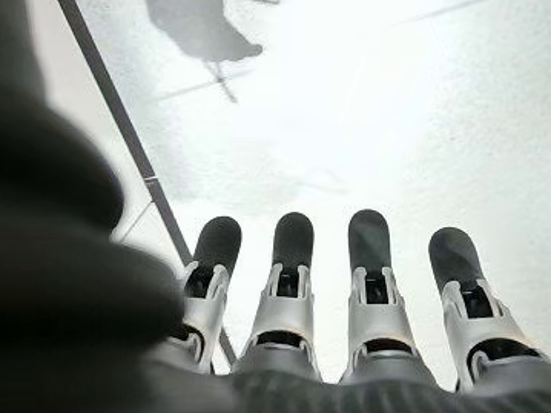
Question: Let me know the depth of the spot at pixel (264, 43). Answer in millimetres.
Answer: About 542 millimetres.

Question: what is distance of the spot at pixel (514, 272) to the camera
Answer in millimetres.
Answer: About 631 millimetres.

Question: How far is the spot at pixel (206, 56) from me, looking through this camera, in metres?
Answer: About 0.549 metres.

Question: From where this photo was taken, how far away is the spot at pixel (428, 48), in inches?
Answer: About 21.1 inches.

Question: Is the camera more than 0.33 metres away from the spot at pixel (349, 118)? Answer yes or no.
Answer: Yes.

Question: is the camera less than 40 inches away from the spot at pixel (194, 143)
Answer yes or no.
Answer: Yes.

